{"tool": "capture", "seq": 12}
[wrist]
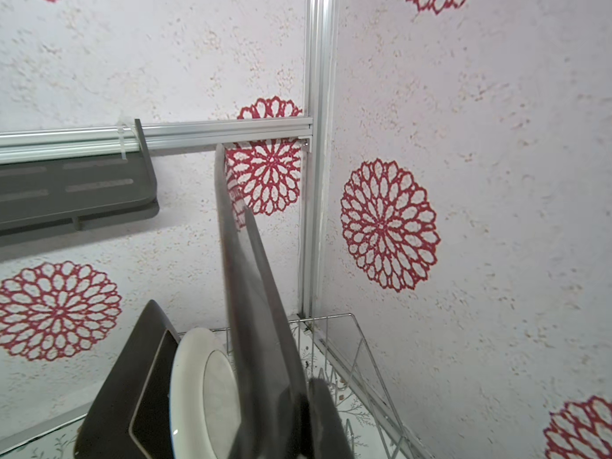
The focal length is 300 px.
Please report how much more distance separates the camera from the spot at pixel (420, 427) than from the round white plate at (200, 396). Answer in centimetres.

roughly 18.3 centimeters

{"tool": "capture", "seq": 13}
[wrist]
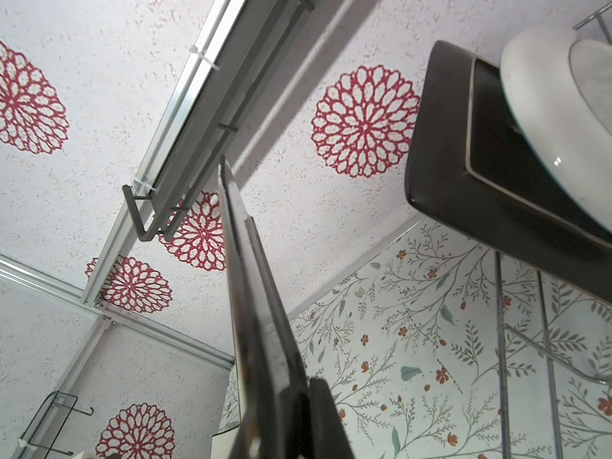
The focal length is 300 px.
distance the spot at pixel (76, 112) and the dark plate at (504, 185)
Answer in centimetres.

roughly 58.4 centimeters

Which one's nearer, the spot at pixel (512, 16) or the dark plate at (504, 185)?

the dark plate at (504, 185)

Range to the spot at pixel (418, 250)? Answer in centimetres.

roughly 49.0 centimeters

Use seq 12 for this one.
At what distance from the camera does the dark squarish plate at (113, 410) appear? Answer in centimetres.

roughly 27.4 centimeters

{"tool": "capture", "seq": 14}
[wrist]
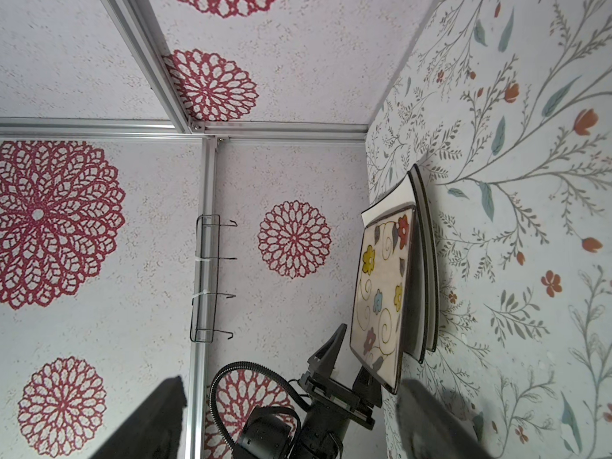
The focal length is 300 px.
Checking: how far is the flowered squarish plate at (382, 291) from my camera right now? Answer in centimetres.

roughly 41.6 centimeters

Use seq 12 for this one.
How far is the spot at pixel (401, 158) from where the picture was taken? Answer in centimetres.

roughly 44.1 centimeters

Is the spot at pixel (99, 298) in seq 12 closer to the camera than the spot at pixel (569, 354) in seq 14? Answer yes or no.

no

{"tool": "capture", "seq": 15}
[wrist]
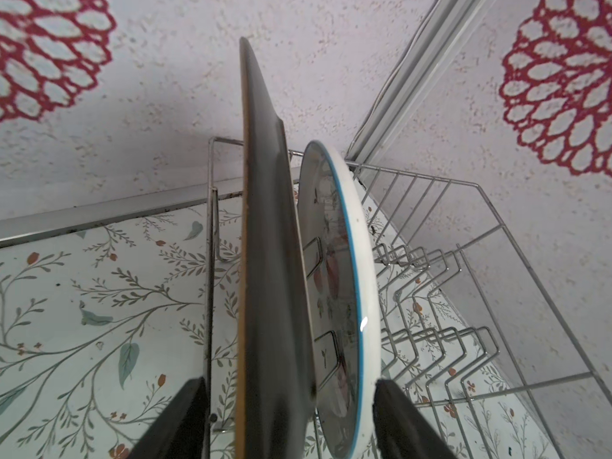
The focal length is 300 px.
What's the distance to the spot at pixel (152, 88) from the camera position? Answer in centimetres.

roughly 27.0 centimeters

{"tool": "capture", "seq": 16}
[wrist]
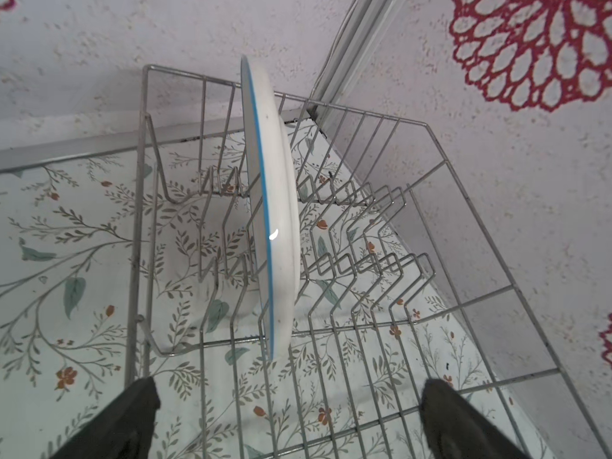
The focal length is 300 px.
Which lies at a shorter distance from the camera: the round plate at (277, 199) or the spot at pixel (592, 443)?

the round plate at (277, 199)

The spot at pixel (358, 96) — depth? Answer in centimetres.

roughly 50.2 centimeters

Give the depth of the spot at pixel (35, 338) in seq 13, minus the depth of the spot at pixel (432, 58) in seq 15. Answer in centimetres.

23.2 centimeters

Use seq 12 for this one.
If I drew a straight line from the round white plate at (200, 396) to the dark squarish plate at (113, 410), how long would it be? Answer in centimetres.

roughly 9.2 centimeters

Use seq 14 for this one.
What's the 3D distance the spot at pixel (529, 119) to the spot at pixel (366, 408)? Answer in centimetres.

roughly 36.1 centimeters

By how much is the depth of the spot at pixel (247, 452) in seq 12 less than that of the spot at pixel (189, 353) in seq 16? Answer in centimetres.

18.9 centimeters

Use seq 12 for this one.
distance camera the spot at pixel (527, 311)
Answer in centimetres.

roughly 34.6 centimeters

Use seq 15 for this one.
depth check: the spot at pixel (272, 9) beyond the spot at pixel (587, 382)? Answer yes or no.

no

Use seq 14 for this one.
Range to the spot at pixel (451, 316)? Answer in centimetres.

roughly 35.1 centimeters

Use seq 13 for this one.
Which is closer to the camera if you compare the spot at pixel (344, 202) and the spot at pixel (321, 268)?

the spot at pixel (344, 202)

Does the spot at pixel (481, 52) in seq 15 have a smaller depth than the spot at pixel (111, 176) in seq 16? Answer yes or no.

no

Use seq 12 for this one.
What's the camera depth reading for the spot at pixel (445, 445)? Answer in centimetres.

roughly 48.5 centimeters

